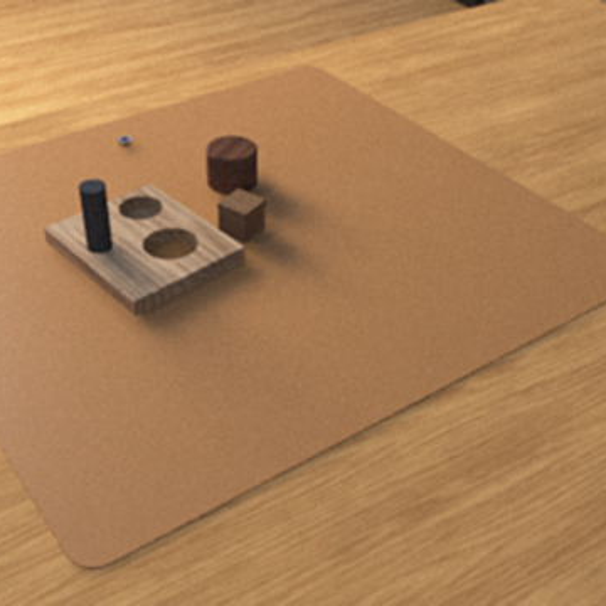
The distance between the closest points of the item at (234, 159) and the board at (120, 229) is 3.9 centimeters.
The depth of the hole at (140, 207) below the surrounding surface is 1.1 centimeters.
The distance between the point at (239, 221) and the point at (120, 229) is 8.3 centimeters.
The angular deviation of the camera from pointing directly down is 51°.
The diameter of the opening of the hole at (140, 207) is 3.2 centimeters.
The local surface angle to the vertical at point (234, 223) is 0°.
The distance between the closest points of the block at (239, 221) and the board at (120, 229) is 0.8 centimeters.
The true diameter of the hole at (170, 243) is 3.8 centimeters.
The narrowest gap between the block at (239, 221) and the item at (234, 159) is 2.9 centimeters.
